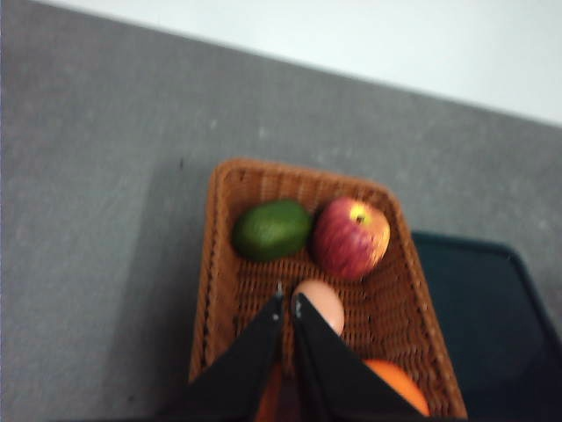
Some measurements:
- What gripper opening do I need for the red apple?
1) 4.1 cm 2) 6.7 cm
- 2
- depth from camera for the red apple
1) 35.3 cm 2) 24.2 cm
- 1
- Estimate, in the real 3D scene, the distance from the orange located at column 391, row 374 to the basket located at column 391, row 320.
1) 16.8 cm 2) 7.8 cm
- 2
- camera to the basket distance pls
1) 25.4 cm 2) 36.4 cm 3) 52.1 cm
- 2
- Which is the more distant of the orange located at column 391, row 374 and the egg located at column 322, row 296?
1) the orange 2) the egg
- 2
